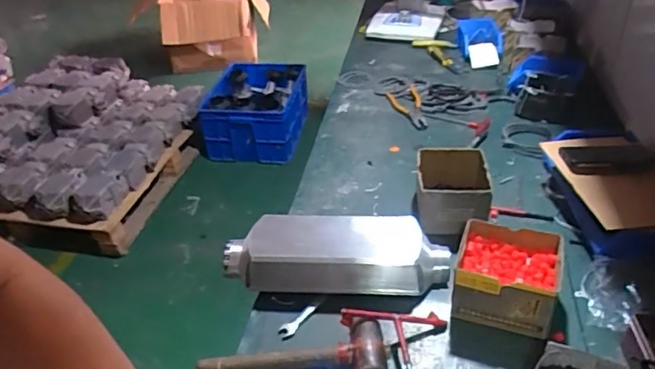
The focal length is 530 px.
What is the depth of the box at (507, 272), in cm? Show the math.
Edge pixels: (455, 267), (559, 288)
True size across the line of sight ≈ 17.0 cm
Size in the image = √((559 - 455)² + (288 - 267)²) = 106 px
Distance = focal length · true size / size in the image = 530 · 17.0 / 106 = 85.0 cm
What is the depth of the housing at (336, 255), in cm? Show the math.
Edge pixels: (223, 253), (452, 256)
True size across the line of sight ≈ 40.0 cm
Size in the image = √((452 - 223)² + (256 - 253)²) = 229 px
Distance = focal length · true size / size in the image = 530 · 40.0 / 229 = 92.6 cm
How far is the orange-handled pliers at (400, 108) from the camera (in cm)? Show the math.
Edge pixels: (410, 84), (424, 129)
True size across the line of sight ≈ 12.4 cm
Size in the image = √((424 - 410)² + (129 - 84)²) = 47 px
Distance = focal length · true size / size in the image = 530 · 12.4 / 47 = 139.8 cm
